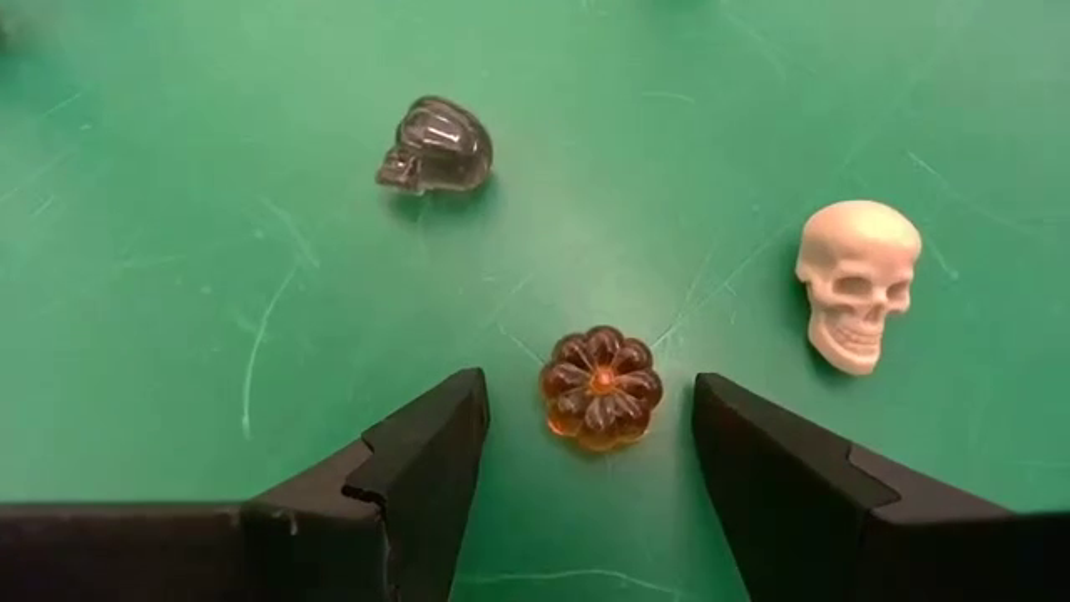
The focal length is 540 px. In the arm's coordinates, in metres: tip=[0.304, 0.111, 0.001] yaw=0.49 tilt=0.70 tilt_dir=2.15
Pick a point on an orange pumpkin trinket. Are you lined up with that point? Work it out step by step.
Orange pumpkin trinket: at (601, 388)
Going straight down, the gripper lands at: (593, 395)
Offset right in the picture ≈ 0.001 m
Offset up in the picture ≈ 0.000 m
Picture right, in the arm's axes = (cos(yaw), sin(yaw)) = (cos(0.49), sin(0.49)) = (0.882, 0.471)
Picture up, in the arm's axes = (-sin(yaw), cos(yaw)) = (-0.471, 0.882)
Move = offset right · picture right + offset up · picture up = 0.001 · (0.882, 0.471) + 0.000 · (-0.471, 0.882) = (0.001, 0.000) m
Target = tip + move = (0.304, 0.111) + (0.001, 0.000) = (0.305, 0.111) m
Length of the move = √(0.001² + 0.000²) = 0.001 m
Lined up (within 0.02 m)? 0.001 < 0.02, so yes
